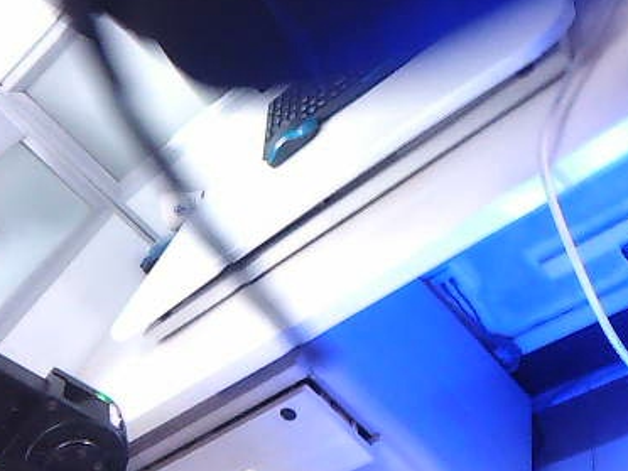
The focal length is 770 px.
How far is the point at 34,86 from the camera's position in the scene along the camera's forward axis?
1496 millimetres

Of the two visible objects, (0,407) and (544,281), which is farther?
(544,281)

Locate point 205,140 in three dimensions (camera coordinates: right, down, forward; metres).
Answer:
(-0.204, -0.178, 1.457)

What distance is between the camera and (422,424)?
3.687 ft

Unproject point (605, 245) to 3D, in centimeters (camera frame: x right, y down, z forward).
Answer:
(52.3, 1.8, 135.0)

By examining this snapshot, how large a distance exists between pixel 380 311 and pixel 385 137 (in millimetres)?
469

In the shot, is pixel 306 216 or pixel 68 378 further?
pixel 306 216

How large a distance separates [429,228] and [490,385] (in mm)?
788

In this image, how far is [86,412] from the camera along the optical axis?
525 mm

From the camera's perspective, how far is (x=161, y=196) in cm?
151.1

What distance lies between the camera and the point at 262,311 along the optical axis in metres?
0.864

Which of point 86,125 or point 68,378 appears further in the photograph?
point 86,125

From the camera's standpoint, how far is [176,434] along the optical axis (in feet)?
3.449

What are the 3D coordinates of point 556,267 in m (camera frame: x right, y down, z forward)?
(0.453, 0.060, 1.409)

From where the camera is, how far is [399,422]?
3.514 ft

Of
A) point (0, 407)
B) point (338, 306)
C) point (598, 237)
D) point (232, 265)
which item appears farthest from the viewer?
point (598, 237)

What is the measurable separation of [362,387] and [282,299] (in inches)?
10.30

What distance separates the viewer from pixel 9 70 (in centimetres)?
144.1

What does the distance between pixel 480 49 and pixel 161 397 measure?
1.730ft

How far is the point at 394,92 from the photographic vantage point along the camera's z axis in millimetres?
909

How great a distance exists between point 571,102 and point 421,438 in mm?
593

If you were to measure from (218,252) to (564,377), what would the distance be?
868mm

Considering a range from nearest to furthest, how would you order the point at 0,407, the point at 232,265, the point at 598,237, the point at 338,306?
the point at 0,407 < the point at 338,306 < the point at 232,265 < the point at 598,237
